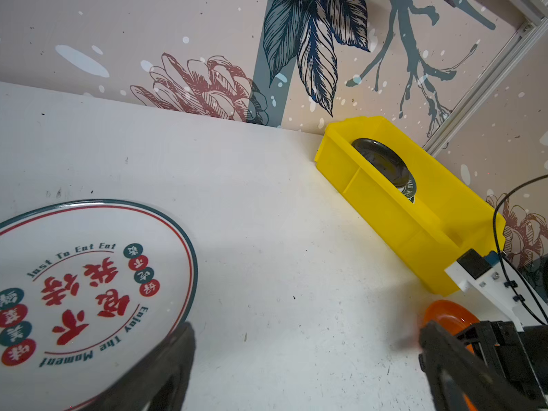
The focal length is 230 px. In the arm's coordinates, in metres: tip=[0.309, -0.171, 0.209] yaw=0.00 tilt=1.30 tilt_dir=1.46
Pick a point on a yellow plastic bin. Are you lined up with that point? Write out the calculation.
Yellow plastic bin: pixel (430, 230)
Going straight down, the gripper lands at: (228, 408)
Offset right in the picture ≈ 0.253 m
Offset up in the picture ≈ 0.201 m
Picture right, in the arm's axes = (cos(yaw), sin(yaw)) = (cos(0.00), sin(0.00)) = (1.000, 0.000)
Picture up, in the arm's axes = (-sin(yaw), cos(yaw)) = (0.000, 1.000)
Move = offset right · picture right + offset up · picture up = 0.253 · (1.000, 0.000) + 0.201 · (0.000, 1.000) = (0.253, 0.201) m
New position = tip + move = (0.309, -0.171) + (0.253, 0.201) = (0.562, 0.030) m
Distance to move = √(0.253² + 0.201²) = 0.323 m
Lined up (within 0.02 m)? 0.323 ≥ 0.02, so no
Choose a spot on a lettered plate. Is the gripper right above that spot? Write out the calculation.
Lettered plate: pixel (88, 271)
Going straight down, the gripper lands at: (228, 408)
Offset right in the picture ≈ -0.168 m
Offset up in the picture ≈ 0.097 m
Picture right, in the arm's axes = (cos(yaw), sin(yaw)) = (cos(0.00), sin(0.00)) = (1.000, 0.000)
Picture up, in the arm's axes = (-sin(yaw), cos(yaw)) = (0.000, 1.000)
Move = offset right · picture right + offset up · picture up = -0.168 · (1.000, 0.000) + 0.097 · (0.000, 1.000) = (-0.168, 0.097) m
New position = tip + move = (0.309, -0.171) + (-0.168, 0.097) = (0.141, -0.074) m
Distance to move = √((-0.168)² + 0.097²) = 0.194 m
Lined up (within 0.02 m)? 0.194 ≥ 0.02, so no
